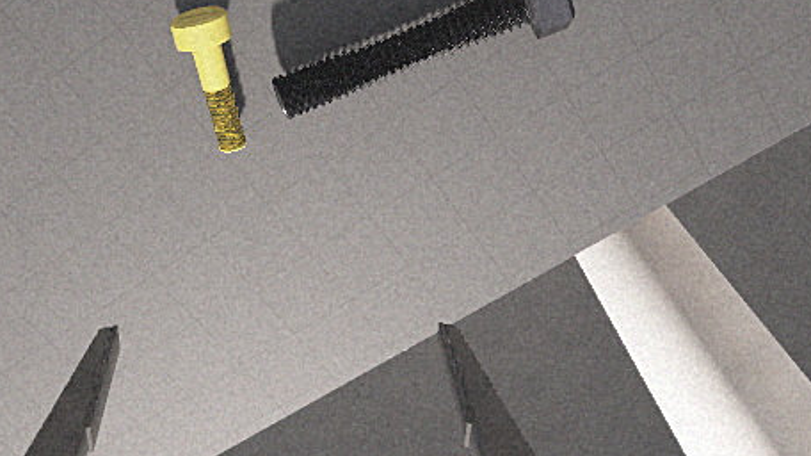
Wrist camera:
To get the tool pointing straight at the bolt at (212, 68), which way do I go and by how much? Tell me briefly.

0.8 inches left and 0.6 inches up, then it's aligned.

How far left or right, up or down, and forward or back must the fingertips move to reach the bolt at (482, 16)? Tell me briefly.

The move is 2.6 inches right, 1.3 inches up and 4.6 inches forward.

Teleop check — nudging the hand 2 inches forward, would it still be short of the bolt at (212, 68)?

Yes.

